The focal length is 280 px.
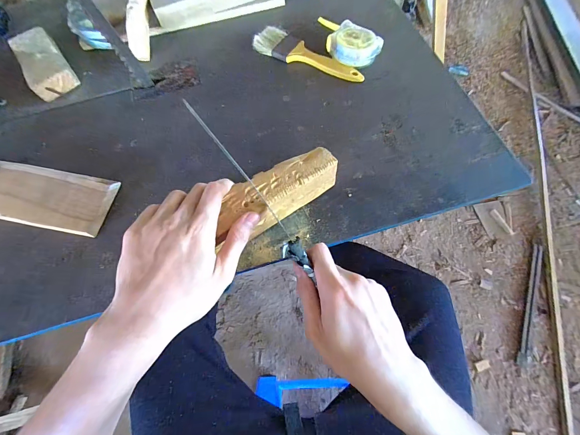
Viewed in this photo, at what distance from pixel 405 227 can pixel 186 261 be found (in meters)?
1.025

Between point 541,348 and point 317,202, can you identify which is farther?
point 541,348

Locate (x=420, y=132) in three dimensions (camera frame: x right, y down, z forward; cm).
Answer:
(16.5, -10.7, 34.9)

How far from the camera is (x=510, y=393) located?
0.842 meters

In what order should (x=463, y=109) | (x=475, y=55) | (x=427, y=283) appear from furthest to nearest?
(x=475, y=55) > (x=427, y=283) > (x=463, y=109)

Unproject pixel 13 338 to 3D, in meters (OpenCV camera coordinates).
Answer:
(-0.285, 0.125, 0.285)

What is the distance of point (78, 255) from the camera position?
32.4 centimetres

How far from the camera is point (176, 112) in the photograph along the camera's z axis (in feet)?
1.295

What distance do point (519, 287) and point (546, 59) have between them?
3.786 ft

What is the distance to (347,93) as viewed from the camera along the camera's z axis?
15.15 inches

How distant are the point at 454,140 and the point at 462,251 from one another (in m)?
0.857

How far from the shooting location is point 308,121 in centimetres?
37.6

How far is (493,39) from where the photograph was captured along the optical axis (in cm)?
143.7

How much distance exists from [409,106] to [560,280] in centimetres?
106.7

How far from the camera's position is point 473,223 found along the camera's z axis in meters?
1.082

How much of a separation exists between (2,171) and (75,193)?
0.376 ft

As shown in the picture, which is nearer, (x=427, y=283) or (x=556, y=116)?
(x=427, y=283)

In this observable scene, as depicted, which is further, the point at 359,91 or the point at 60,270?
the point at 359,91

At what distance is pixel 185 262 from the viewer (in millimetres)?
223

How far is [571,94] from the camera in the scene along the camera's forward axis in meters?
1.247

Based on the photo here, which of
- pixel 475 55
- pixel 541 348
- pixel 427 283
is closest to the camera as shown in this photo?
pixel 427 283

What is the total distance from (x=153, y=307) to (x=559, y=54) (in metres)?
1.961

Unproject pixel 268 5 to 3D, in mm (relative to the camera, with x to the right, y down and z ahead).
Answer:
(-36, -356, 464)
